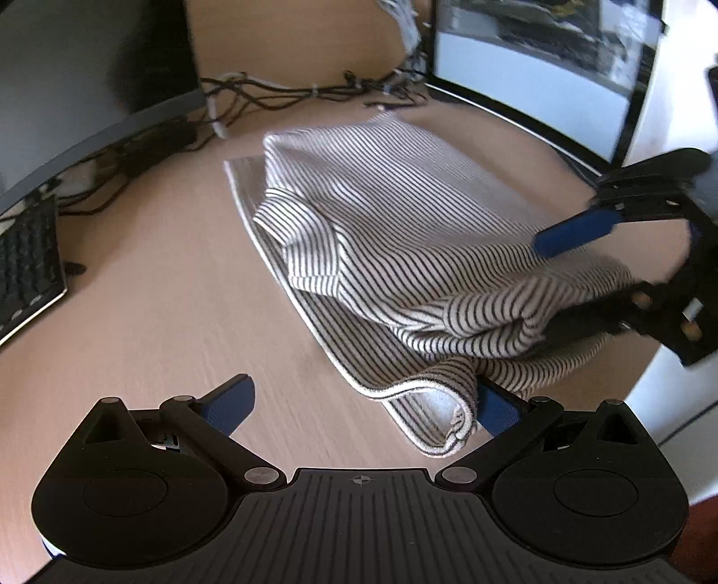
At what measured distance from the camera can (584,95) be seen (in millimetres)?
260

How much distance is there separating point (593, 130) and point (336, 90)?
0.375 m

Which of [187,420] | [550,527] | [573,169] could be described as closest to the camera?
[550,527]

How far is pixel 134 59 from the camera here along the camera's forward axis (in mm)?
178

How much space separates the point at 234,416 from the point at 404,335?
8.5 centimetres

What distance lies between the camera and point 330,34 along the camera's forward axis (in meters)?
0.405

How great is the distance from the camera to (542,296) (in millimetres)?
129

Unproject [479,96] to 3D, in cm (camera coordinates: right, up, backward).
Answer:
(17.9, 29.4, -40.5)

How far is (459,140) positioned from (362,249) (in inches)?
11.21

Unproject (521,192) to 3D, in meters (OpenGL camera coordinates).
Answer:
(0.166, 0.107, -0.300)

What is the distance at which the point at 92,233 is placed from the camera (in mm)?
280

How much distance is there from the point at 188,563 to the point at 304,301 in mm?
155

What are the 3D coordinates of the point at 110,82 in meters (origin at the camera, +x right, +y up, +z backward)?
(-0.207, 0.181, -0.181)

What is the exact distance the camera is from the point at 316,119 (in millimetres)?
410

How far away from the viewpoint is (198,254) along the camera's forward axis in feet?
0.820

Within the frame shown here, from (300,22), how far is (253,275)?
0.416 m

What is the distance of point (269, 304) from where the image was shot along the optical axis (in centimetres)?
21.8

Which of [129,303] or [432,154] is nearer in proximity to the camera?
[129,303]

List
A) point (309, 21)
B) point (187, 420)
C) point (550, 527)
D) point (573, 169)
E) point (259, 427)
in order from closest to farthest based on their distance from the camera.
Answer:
point (550, 527)
point (187, 420)
point (259, 427)
point (573, 169)
point (309, 21)

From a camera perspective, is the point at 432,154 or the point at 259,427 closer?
the point at 259,427

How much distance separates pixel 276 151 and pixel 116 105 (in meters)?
0.156

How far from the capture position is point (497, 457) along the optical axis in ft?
0.213

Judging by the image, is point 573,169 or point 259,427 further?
point 573,169
